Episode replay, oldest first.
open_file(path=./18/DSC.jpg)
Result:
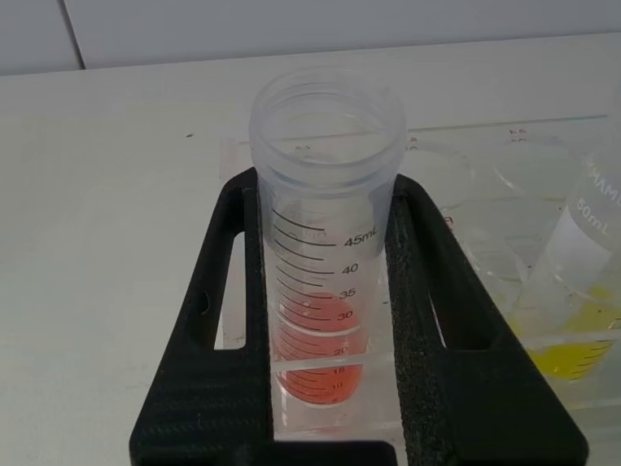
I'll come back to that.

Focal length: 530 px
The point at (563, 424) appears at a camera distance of 2.8 in.
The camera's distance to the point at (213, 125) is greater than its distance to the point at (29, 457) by 4.7 in.
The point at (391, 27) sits 13.7 in from the camera.
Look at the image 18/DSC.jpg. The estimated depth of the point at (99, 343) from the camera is 8.2 in.
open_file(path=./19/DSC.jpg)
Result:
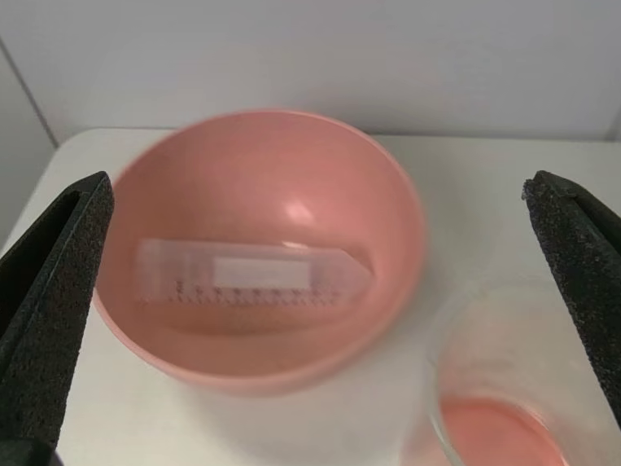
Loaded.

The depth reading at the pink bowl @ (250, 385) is 7.7 in.
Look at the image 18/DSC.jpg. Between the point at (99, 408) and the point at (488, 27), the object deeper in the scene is the point at (488, 27).
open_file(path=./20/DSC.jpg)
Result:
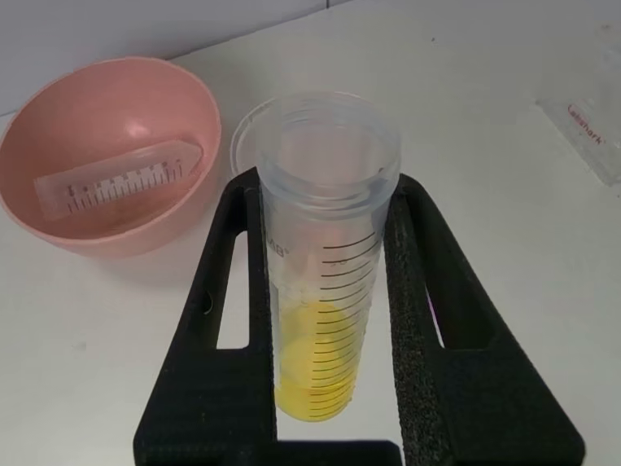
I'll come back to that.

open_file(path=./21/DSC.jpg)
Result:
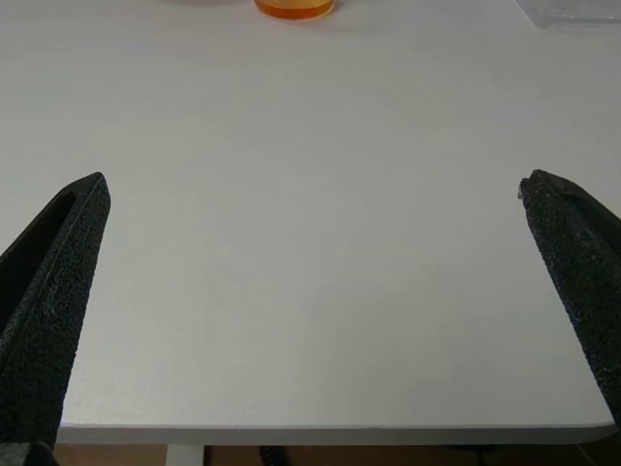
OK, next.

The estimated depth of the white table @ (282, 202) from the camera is 11.7 in.
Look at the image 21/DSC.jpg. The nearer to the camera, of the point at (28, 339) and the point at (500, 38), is the point at (28, 339).
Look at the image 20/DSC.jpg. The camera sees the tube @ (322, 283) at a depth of 4.9 in.
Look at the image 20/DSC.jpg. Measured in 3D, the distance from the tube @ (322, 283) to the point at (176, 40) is 15.6 in.
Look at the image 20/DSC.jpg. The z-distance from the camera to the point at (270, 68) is 18.0 in.
